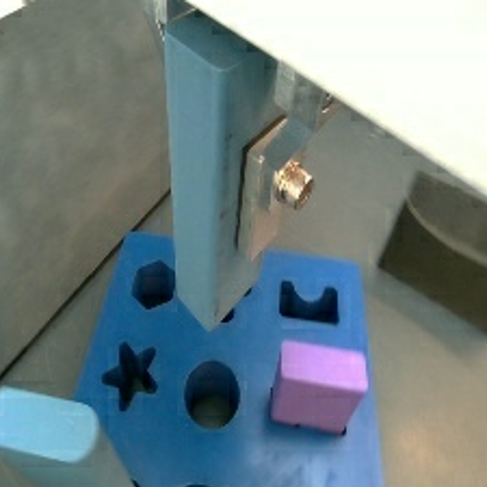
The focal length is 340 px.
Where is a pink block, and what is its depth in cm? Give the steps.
Position in the image: (321, 386)
Endpoints: (275, 379), (362, 394)
Apparent size = sqrt((362 - 275)**2 + (394 - 379)**2) = 88 px
Actual size ~ 5.3 cm
Distance = focal length * actual size / apparent size = 340 * 5.3 / 88 = 20.5 cm
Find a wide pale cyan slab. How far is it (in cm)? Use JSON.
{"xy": [55, 444], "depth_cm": 14.4}
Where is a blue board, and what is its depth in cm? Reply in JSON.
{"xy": [163, 444], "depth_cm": 24.2}
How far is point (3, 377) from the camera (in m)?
0.326
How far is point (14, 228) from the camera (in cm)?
33.3
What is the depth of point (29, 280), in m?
0.339
